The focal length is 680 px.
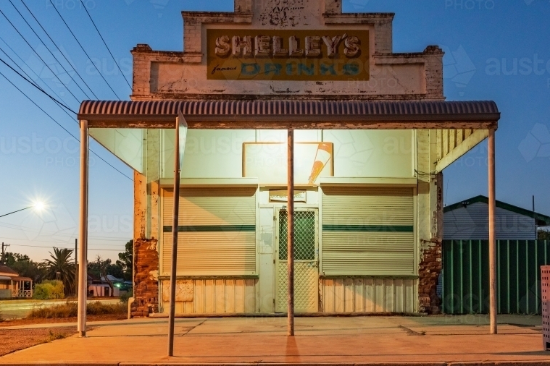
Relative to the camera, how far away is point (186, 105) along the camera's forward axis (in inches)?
413

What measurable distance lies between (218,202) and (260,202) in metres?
0.92

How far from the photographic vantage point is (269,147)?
49.7ft

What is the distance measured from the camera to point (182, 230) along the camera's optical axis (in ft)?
49.2

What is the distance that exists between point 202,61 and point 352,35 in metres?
3.33

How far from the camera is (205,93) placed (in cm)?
1477

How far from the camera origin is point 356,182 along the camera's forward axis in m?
14.9

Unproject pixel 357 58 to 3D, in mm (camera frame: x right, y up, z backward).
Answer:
(1812, 2726, -14956)

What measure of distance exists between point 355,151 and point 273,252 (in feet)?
9.40

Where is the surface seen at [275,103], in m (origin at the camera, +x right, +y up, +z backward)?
(0.01, 1.24, -10.68)

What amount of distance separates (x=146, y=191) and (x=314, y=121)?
18.1 ft

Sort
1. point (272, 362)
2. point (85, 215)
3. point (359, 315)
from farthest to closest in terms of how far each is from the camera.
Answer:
1. point (359, 315)
2. point (85, 215)
3. point (272, 362)

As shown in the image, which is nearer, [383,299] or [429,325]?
[429,325]

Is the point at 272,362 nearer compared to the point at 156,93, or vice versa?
the point at 272,362

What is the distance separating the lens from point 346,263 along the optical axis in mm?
14886

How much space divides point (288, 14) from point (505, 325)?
7.97 meters

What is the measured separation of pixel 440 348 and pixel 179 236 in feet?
24.3

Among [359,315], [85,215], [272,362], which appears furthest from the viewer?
[359,315]

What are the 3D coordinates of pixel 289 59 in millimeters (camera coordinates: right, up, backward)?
(318, 2696, -14931)

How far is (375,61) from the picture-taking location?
14.8m

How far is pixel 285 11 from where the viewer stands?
15135mm

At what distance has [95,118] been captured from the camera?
34.2ft
